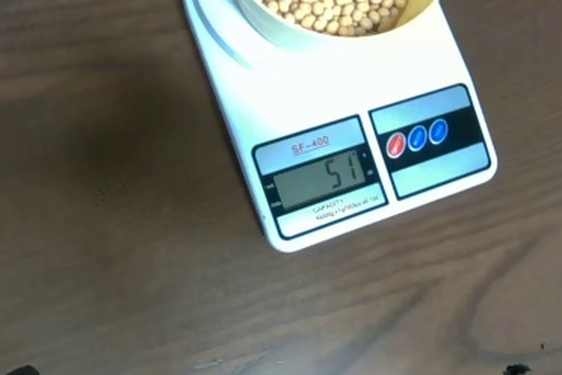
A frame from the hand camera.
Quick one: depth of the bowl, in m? 0.236m.
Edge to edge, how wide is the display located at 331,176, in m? 0.020m.
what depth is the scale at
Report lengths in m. 0.283m.
